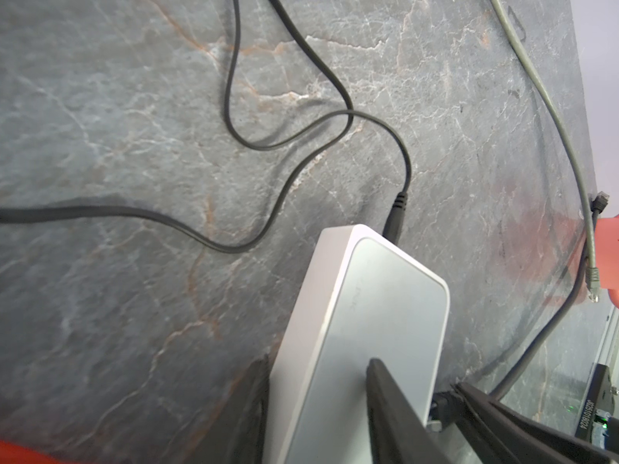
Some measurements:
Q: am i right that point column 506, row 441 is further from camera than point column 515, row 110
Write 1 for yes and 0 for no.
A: 0
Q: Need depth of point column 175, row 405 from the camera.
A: 3.3in
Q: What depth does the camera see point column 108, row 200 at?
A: 3.0in
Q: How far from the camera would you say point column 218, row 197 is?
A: 3.7in
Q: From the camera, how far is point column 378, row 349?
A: 3.9in
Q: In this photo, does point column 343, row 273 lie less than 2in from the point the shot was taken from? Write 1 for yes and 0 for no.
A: 0
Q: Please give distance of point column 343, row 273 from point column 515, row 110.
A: 10.2in
